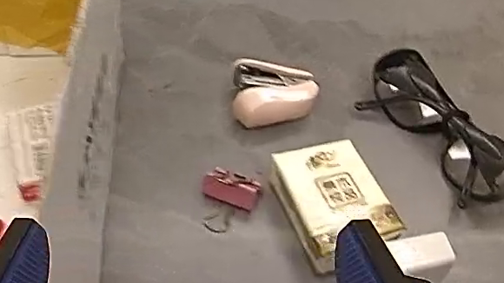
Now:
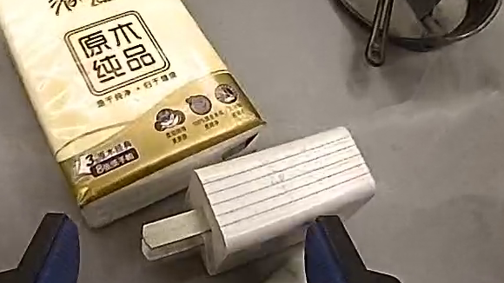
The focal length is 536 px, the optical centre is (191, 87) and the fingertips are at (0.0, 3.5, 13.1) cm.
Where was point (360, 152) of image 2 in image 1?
[449, 245]
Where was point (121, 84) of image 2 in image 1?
[342, 205]
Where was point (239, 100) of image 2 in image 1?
[395, 217]
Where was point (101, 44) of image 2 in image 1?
[332, 186]
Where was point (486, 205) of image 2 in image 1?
out of view
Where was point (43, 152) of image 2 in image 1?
[295, 237]
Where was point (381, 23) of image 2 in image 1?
[467, 186]
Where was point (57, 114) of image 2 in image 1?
[313, 216]
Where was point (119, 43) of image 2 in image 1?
[341, 186]
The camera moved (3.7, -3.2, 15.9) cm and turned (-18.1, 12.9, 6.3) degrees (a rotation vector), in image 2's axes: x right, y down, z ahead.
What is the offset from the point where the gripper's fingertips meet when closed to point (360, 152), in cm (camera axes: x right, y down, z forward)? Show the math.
Match in image 1: (449, 245)
Lens distortion: too large to triangulate
Depth by eye ~ 16.4 cm
Right of the camera ~ 5.4 cm
Down from the camera ~ 2.1 cm
Offset = (right, down, depth) - fingertips = (5.4, 2.1, 16.4) - (0.0, 3.5, 13.1) = (5.4, -1.4, 3.3) cm
Between the fingers? no
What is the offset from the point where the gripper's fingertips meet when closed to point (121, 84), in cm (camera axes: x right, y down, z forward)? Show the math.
Match in image 1: (342, 205)
Lens distortion: too large to triangulate
Depth by eye ~ 13.7 cm
Right of the camera = (x - centre x) * depth / focal length = (121 - 191) * 13.7 / 536 = -1.8 cm
Down from the camera = (y - centre y) * depth / focal length = (84 - 87) * 13.7 / 536 = -0.1 cm
Offset = (right, down, depth) - fingertips = (-1.8, -0.1, 13.7) - (0.0, 3.5, 13.1) = (-1.8, -3.6, 0.6) cm
Between the fingers? no
